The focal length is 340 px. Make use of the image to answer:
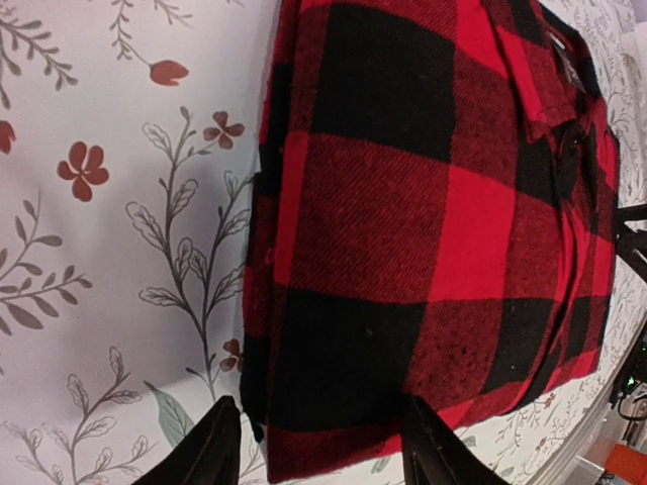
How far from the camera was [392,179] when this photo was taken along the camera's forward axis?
0.275ft

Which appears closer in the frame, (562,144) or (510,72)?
(510,72)

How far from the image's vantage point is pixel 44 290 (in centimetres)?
8.2

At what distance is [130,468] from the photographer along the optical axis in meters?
0.098

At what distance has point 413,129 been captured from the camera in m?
0.085

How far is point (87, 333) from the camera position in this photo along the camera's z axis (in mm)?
90

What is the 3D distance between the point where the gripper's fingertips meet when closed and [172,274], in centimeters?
6.2

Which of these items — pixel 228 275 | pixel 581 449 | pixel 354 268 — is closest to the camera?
pixel 354 268

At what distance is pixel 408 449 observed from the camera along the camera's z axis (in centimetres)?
8.2

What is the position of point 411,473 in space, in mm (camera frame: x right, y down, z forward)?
(26, 66, 79)

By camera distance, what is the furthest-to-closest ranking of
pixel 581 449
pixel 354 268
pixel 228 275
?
pixel 581 449 → pixel 228 275 → pixel 354 268

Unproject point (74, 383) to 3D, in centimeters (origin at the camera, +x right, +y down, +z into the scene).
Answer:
(-8.2, 4.9, 8.8)

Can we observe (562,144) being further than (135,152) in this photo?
Yes

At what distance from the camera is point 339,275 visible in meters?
0.083

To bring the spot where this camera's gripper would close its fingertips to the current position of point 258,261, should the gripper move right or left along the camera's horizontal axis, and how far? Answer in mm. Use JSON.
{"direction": "left", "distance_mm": 19}

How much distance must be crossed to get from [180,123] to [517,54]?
12.1 centimetres

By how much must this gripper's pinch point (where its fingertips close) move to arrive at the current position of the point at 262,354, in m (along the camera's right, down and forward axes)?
(-0.018, -0.017, 0.005)

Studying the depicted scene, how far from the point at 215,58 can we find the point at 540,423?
349mm

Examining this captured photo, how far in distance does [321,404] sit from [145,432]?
0.070 metres

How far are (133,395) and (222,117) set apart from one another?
0.319ft

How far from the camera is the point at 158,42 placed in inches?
3.48

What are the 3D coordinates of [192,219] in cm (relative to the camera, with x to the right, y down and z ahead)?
(-3.9, -0.6, 10.1)

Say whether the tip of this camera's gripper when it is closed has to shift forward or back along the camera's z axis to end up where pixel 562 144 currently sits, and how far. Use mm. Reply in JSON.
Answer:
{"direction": "forward", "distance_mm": 29}

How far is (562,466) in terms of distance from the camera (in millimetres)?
306

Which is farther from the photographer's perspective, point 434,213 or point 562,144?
point 562,144

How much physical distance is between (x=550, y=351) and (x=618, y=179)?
15.7 centimetres

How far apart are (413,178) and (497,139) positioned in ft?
0.132
